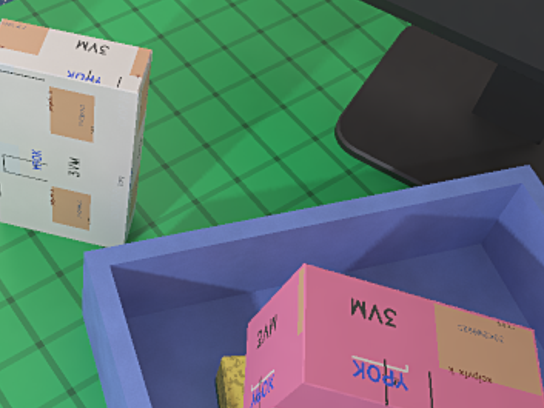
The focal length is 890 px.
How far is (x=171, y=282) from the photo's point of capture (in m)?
0.560

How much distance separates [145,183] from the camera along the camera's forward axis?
2.131ft

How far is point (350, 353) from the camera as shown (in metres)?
0.467

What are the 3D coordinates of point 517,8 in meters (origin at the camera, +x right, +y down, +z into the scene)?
(0.163, -0.134, 0.642)

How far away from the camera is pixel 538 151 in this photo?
72.3 centimetres

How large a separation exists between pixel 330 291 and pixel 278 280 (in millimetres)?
129

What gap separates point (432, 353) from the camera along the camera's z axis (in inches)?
19.26

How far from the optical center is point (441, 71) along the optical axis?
0.758 meters

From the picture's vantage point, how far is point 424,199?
0.590m

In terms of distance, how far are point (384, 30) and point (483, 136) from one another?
0.135 meters

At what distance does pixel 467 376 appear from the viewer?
1.610ft

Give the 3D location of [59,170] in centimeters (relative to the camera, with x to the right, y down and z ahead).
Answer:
(-13.3, -2.1, 54.9)

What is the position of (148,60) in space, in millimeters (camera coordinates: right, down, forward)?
(-69, -81, 500)

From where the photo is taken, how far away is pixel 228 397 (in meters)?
0.528
